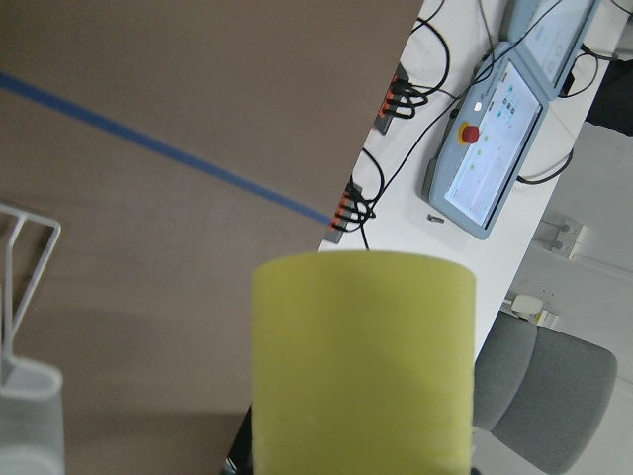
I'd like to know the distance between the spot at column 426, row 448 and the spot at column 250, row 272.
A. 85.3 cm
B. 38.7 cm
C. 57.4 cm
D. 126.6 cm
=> B
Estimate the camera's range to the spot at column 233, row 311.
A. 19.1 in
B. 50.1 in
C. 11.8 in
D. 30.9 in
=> A
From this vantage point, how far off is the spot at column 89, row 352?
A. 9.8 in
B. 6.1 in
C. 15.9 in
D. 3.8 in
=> C
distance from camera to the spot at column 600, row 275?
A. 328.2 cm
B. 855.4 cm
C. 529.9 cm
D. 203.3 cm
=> D
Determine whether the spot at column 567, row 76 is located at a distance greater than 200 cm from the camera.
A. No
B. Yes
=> A
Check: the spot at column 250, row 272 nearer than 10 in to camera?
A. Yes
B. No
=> B
